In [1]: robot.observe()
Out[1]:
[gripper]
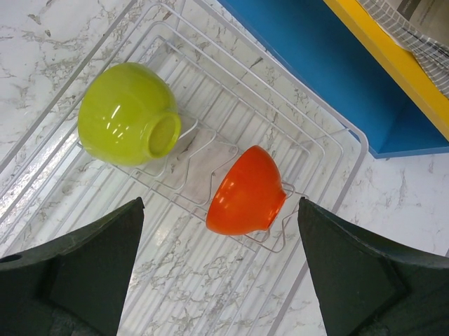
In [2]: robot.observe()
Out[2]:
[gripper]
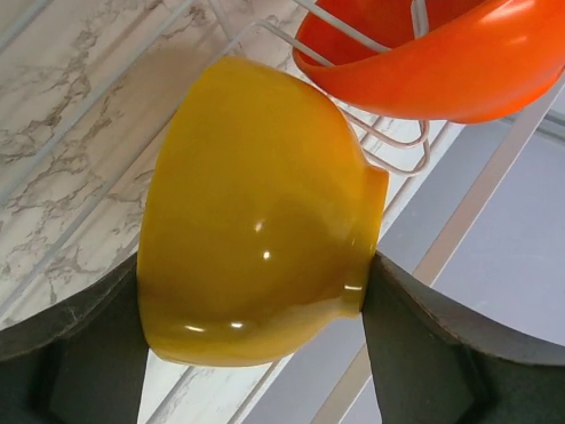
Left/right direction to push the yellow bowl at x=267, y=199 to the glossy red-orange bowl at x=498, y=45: right.
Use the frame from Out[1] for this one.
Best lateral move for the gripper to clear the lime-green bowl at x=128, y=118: right.
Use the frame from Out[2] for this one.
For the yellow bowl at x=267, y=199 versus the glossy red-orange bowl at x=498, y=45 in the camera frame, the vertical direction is down.
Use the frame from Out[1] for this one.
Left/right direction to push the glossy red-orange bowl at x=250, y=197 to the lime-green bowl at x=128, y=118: left.
